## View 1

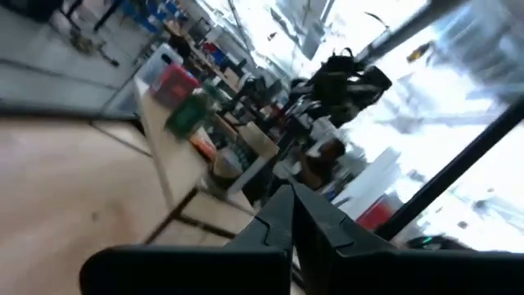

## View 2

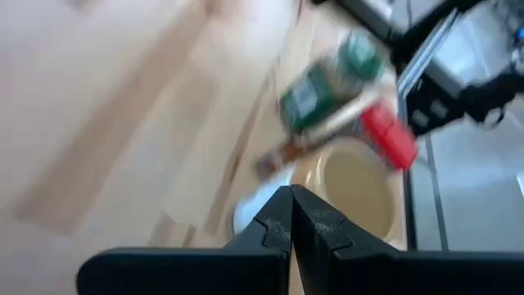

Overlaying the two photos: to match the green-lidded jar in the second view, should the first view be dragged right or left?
right

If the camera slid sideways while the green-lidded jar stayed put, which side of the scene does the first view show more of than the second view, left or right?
right

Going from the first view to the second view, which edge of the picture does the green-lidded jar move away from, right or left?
left

